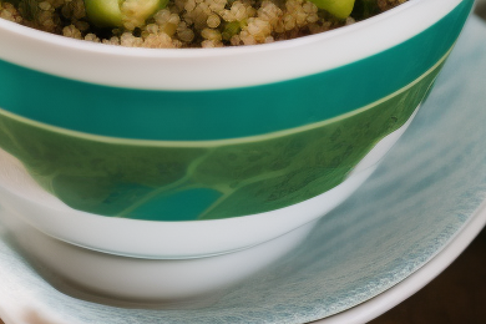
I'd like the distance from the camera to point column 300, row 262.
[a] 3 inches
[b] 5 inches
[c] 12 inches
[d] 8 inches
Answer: c
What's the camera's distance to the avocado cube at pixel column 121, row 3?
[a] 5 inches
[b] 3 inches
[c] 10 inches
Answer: c
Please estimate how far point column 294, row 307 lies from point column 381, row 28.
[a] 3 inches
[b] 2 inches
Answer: a
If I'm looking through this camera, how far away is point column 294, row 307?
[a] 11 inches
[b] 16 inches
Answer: a
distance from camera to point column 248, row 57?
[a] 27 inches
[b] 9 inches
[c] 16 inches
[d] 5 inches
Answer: b
